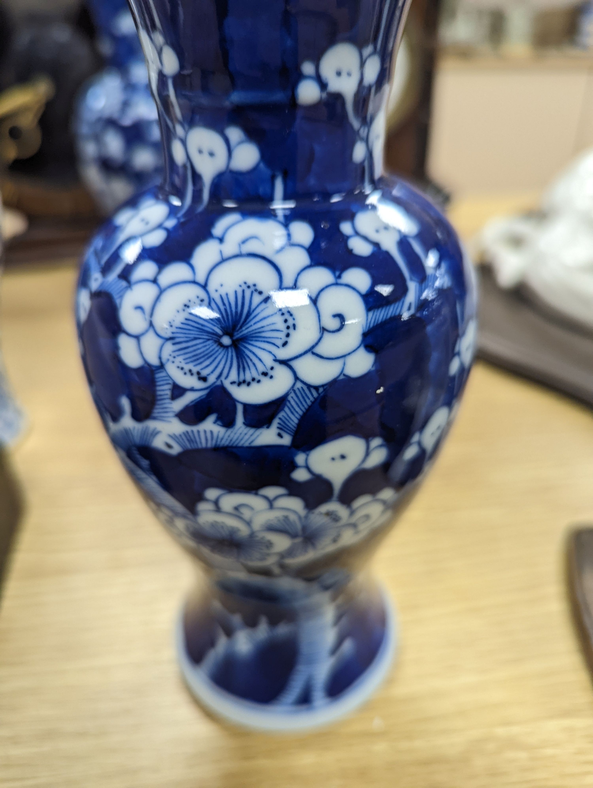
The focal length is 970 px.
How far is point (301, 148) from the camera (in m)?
0.293
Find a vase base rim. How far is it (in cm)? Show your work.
Pixel: (295, 714)
Opposite edges: (197, 701), (388, 673)
Span in pixels = sqrt((388 - 197)**2 + (701 - 673)**2) = 193 px
Physical span ~ 7.4 cm
Depth = focal length * physical span / span in pixels = 970 * 7.4 / 193 = 37.2 cm
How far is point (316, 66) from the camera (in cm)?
28.3
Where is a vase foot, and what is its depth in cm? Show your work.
Pixel: (288, 659)
Opposite edges: (181, 671), (397, 647)
Span in pixels = sqrt((397 - 181)**2 + (671 - 647)**2) = 217 px
Physical span ~ 8.4 cm
Depth = focal length * physical span / span in pixels = 970 * 8.4 / 217 = 37.5 cm
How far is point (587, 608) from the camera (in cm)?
39.1
